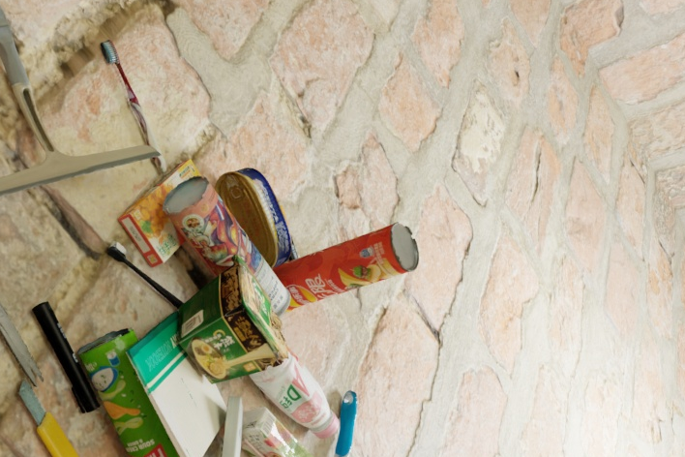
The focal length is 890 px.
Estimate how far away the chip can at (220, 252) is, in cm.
115.5
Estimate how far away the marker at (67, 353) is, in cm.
98.0
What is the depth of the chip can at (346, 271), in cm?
123.4
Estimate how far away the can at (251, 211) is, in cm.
124.1
